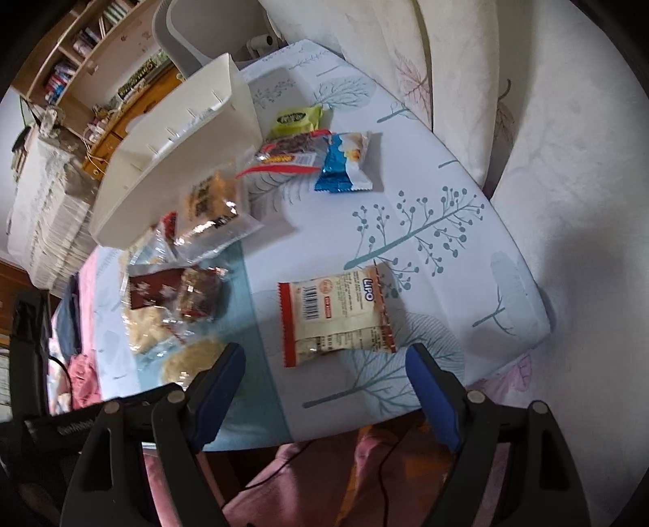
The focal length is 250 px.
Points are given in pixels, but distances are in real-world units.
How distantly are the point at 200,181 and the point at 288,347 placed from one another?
0.204 metres

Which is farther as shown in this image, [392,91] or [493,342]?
[392,91]

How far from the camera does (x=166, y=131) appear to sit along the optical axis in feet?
1.181

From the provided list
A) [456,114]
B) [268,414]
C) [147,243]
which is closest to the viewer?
[456,114]

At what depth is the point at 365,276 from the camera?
18.5cm

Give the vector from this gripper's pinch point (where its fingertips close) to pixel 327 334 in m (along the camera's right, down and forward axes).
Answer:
(0.001, 0.003, 0.049)

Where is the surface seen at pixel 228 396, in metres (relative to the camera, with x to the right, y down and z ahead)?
(-0.042, 0.050, 0.093)

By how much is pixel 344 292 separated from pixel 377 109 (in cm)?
22.0

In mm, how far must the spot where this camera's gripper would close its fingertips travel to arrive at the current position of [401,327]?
74

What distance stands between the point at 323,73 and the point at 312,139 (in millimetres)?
188

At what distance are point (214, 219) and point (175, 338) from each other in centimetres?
13.5

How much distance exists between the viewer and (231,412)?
0.672 ft

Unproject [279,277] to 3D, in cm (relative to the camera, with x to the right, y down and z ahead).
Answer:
(-4.1, -0.2, 22.1)

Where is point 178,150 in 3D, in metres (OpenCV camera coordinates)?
(-0.160, -0.141, 0.211)

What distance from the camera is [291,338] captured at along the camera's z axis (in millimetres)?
186

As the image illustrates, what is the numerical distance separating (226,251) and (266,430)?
18.2 cm

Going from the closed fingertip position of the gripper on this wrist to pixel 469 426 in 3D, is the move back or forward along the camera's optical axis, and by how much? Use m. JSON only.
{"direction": "back", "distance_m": 0.069}

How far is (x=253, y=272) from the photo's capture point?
0.231 metres

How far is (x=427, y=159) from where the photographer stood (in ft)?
0.666

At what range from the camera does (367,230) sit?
0.674 ft

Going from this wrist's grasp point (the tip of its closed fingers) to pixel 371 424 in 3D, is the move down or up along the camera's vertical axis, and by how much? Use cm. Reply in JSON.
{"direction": "down", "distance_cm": 7.5}

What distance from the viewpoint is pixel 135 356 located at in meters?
0.268

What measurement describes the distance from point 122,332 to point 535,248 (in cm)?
52.2

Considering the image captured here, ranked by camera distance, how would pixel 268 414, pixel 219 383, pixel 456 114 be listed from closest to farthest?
pixel 219 383, pixel 456 114, pixel 268 414

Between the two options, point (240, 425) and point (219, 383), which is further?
point (240, 425)

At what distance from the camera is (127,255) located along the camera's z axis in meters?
0.310

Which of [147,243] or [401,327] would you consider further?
[147,243]
